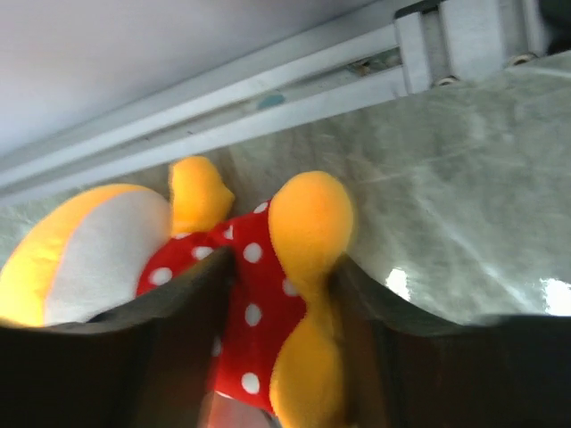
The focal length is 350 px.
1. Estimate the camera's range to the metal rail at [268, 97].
The depth is 0.183 m.
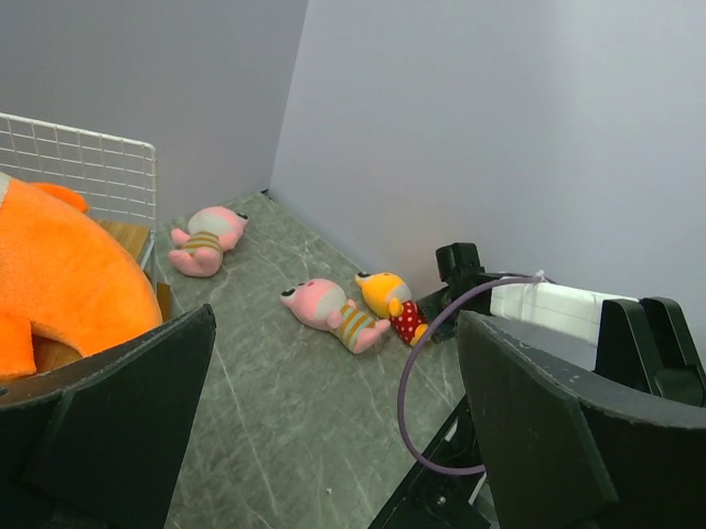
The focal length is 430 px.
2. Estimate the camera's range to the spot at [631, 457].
The depth is 0.056 m.
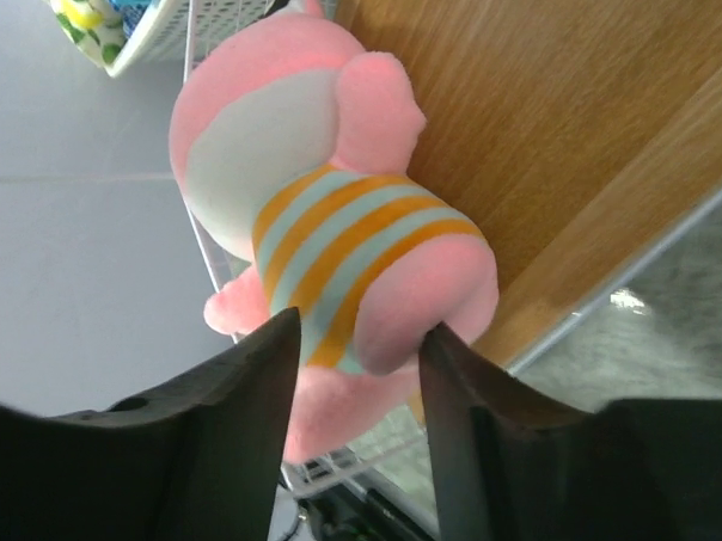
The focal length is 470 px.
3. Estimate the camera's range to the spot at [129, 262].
The depth is 0.484 m.
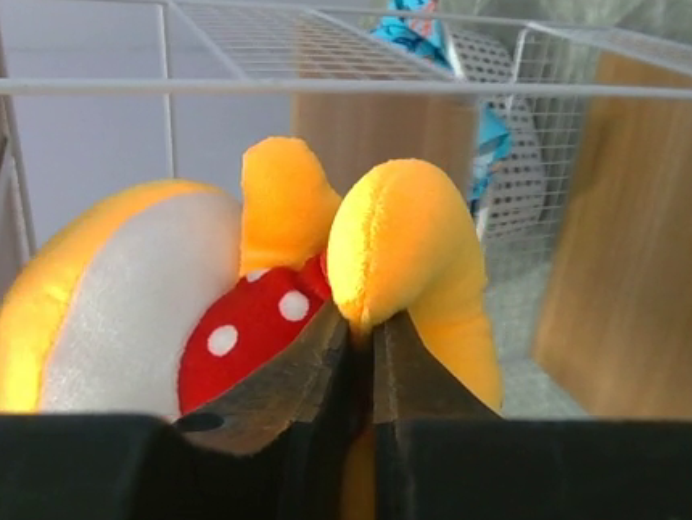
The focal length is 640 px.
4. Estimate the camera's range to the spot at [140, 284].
The depth is 0.162 m.
